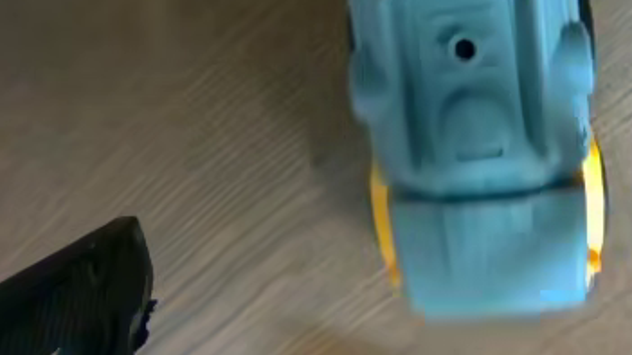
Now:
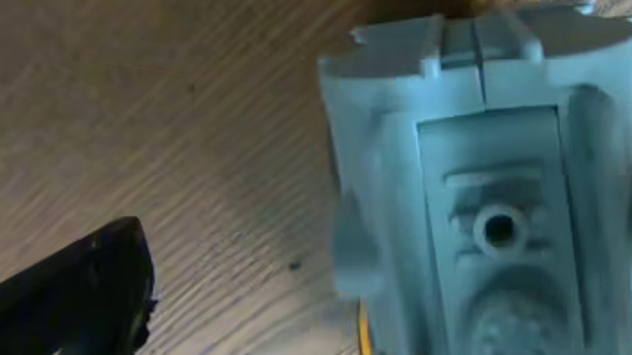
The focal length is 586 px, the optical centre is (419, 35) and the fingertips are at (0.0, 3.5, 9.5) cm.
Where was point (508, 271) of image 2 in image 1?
[471, 79]
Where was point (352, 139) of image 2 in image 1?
out of view
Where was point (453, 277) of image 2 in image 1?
[434, 86]
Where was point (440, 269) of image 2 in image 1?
[426, 81]
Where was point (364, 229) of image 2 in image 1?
[374, 65]
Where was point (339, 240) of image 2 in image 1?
[358, 79]
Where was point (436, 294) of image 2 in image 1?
[423, 100]
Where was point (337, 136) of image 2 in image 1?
[354, 3]
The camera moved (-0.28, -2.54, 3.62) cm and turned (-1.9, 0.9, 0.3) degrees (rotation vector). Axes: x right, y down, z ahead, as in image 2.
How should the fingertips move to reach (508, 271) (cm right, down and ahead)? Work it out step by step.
Match in image 1: (471, 79)
Lens distortion: small
Without the rotation = (471, 79) rotated by (1.9, -0.9, -0.3) degrees = (462, 59)
Shift in y = 59 - 271 = -212 px
Pixels from centre = 59 - 35 = 24 px
Depth = (focal length * move down - pixels from centre * move ahead) / shift = (586 * (-2.54) - 24 * 3.62) / (-212) = (-1488.44 - 86.88) / (-212) = -1575.32 / (-212) = 7.4 cm
Right of the camera = (x - centre x) * depth / focal length = (508 - 419) * 7.4 / 586 = 1.1 cm
Down from the camera = (y - centre y) * depth / focal length = (271 - 35) * 7.4 / 586 = 3.0 cm
From the fingertips = (right, down, depth) - fingertips = (1.1, 3.0, 7.4) - (0.0, 3.5, 9.5) = (1.1, -0.5, -2.1) cm
Between the fingers? maybe
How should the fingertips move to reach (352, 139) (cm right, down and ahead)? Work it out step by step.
Match in image 1: out of view, so can't triangulate
Depth ≈ 7.8 cm
Right of the camera = (x - centre x) * depth / focal length = (352 - 419) * 7.8 / 586 = -0.9 cm
Down from the camera = (y - centre y) * depth / focal length = (139 - 35) * 7.8 / 586 = 1.4 cm
From the fingertips = (right, down, depth) - fingertips = (-0.9, 1.4, 7.8) - (0.0, 3.5, 9.5) = (-0.9, -2.1, -1.7) cm
Between the fingers? no
